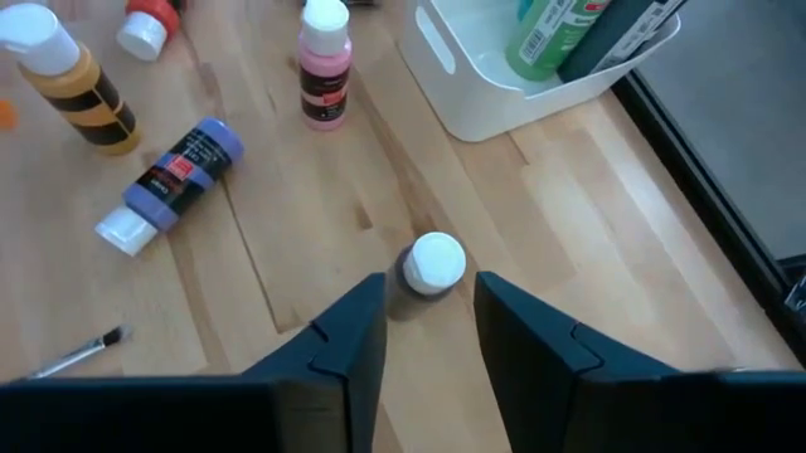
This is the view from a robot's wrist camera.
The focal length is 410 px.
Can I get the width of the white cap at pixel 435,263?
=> 2.6 centimetres
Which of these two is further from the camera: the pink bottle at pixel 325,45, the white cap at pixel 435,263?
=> the pink bottle
